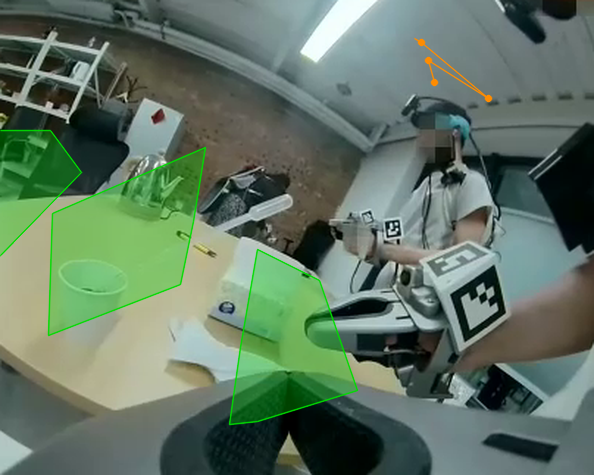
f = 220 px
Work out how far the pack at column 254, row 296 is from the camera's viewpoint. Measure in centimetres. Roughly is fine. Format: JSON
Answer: {"result_cm": 36}
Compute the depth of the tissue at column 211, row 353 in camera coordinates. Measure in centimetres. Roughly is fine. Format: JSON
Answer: {"result_cm": 25}
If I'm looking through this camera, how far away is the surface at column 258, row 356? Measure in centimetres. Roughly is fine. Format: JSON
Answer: {"result_cm": 30}
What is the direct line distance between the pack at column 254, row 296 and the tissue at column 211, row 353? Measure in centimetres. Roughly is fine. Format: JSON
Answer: {"result_cm": 13}
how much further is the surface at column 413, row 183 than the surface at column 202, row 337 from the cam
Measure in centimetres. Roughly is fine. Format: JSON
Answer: {"result_cm": 239}
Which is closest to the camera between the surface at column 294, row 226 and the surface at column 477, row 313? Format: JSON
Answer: {"result": "surface at column 477, row 313"}
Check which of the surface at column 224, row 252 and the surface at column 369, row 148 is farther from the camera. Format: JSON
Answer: {"result": "surface at column 369, row 148"}
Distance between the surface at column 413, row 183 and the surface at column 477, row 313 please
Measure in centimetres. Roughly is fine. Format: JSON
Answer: {"result_cm": 294}
